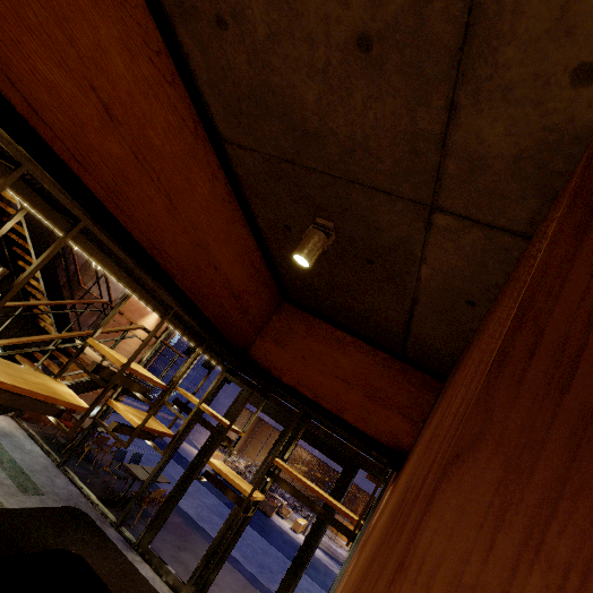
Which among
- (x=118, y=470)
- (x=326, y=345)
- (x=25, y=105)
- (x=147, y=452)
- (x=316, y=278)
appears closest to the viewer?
(x=25, y=105)

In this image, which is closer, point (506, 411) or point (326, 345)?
point (506, 411)

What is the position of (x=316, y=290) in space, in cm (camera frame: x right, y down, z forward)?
(20, -6, 376)

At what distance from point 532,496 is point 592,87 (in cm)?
120

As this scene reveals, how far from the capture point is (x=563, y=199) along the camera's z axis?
118 centimetres

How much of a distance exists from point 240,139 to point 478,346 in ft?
6.19

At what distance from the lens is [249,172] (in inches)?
104

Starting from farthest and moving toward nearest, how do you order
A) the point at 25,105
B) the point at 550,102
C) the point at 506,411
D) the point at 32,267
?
1. the point at 32,267
2. the point at 25,105
3. the point at 550,102
4. the point at 506,411

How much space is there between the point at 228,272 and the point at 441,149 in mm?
2183

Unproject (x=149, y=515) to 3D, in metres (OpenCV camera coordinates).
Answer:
(-3.50, 5.23, 8.54)

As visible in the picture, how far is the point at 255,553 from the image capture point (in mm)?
12010

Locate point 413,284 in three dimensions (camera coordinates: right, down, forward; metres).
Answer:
(0.84, -0.08, 2.61)

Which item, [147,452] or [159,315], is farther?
[147,452]

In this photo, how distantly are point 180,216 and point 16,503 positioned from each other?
6.33 metres

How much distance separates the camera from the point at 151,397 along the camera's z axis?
26.5 feet

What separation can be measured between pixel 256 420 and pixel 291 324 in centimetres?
2851

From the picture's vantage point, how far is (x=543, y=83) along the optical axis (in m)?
1.19

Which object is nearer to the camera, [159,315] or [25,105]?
[25,105]

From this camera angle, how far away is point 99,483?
27.4 ft

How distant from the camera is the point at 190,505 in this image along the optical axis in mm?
12337

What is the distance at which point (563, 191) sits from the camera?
4.35 ft

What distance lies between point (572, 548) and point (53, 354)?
8207mm

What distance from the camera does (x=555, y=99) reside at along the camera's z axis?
1210mm
